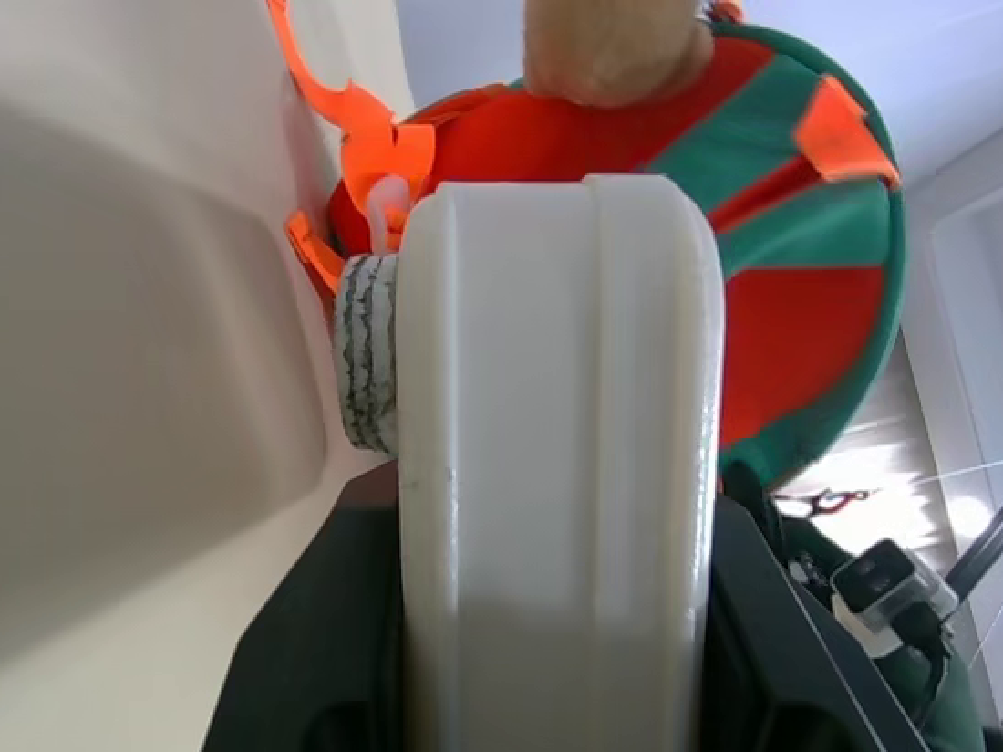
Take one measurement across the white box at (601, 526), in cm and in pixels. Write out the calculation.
Real span ≈ 2.7 cm
Edge pixels: (402, 526), (712, 526)
Apparent span = 712 - 402 = 310 px
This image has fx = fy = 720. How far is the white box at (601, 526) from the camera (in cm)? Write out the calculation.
Distance = focal length × real span / apparent span = 720 × 2.7 / 310 = 6.3 cm
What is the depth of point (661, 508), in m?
0.061
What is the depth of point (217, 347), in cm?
18.0
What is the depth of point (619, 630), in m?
0.061
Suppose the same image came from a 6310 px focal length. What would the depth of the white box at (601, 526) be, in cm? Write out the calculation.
Distance = focal length × real span / apparent span = 6310 × 2.7 / 310 = 55.0 cm
